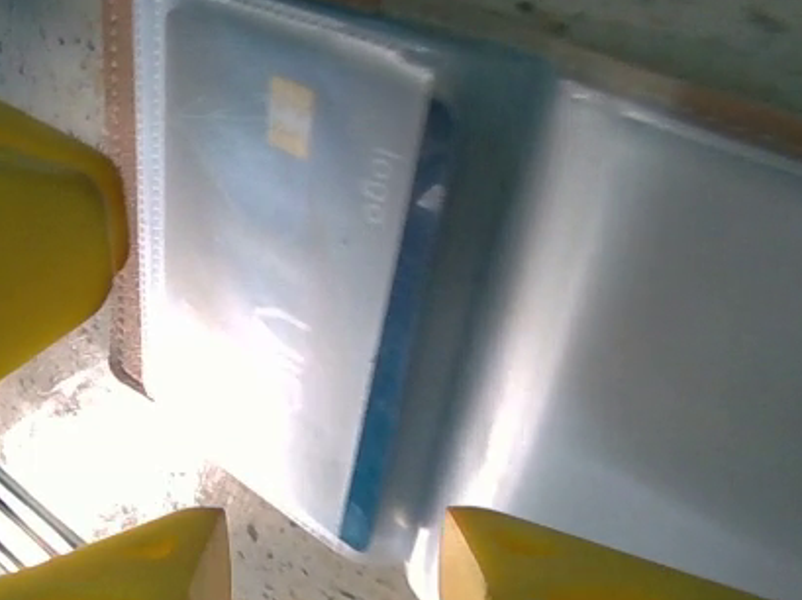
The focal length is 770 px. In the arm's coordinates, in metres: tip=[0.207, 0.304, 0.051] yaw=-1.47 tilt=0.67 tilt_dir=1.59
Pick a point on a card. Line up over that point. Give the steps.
Card: at (281, 275)
Spot straight below the gripper: (467, 420)
Gap right in the image ≈ -0.031 m
Gap up in the image ≈ 0.017 m
Image right, in the arm's axes = (cos(yaw), sin(yaw)) = (cos(-1.47), sin(-1.47)) = (0.101, -0.995)
Image up, in the arm's axes = (-sin(yaw), cos(yaw)) = (0.995, 0.101)
Move = gap right * image right + gap up * image up = -0.031 * (0.101, -0.995) + 0.017 * (0.995, 0.101) = (0.014, 0.033) m
New position = tip + move = (0.207, 0.304) + (0.014, 0.033) = (0.221, 0.337) m
Length of the move = sqrt(0.014^2 + 0.033^2) = 0.036 m
Lined up before moving (within 0.02 m)? 0.036 >= 0.02, so no
